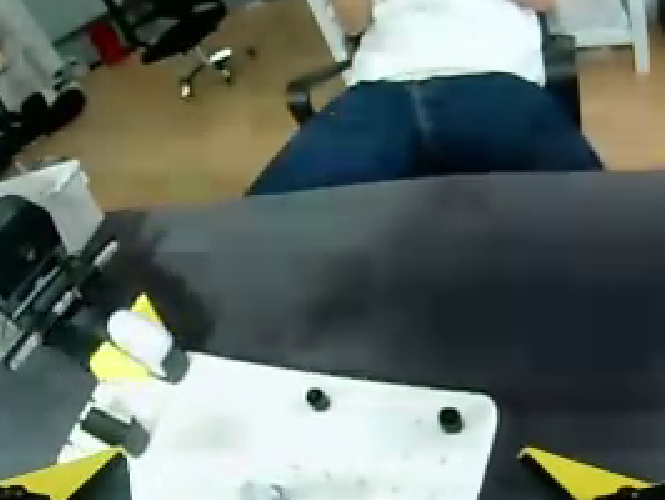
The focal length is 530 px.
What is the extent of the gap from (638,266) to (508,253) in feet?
0.284

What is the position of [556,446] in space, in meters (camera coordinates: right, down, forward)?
(0.112, 0.097, 0.235)

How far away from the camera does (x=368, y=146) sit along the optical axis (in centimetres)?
90.1

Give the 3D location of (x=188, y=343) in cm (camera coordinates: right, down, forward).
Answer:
(-11.0, 7.1, 39.2)

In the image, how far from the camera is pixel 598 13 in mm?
1678

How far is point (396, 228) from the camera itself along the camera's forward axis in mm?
392

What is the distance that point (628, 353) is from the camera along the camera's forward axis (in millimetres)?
251

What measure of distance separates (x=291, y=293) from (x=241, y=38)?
3430mm

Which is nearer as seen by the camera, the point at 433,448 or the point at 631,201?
the point at 433,448

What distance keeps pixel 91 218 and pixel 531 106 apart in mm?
671

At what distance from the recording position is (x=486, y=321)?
304 millimetres

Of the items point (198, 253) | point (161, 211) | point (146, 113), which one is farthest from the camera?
point (146, 113)

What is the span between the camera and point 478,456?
0.243 meters

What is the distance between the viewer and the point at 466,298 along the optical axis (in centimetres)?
32.1

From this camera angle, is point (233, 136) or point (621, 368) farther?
point (233, 136)

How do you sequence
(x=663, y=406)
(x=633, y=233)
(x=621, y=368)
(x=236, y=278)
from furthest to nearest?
(x=236, y=278), (x=633, y=233), (x=621, y=368), (x=663, y=406)

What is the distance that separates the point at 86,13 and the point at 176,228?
16.097 feet

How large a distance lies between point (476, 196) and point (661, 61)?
69.29 inches

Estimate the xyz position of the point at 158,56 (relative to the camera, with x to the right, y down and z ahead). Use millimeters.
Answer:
(-961, -1083, 2697)

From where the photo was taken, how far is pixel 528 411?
0.254 m

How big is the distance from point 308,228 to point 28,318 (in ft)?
0.763

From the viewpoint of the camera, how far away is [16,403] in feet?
1.405

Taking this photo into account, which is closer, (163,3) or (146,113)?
(163,3)
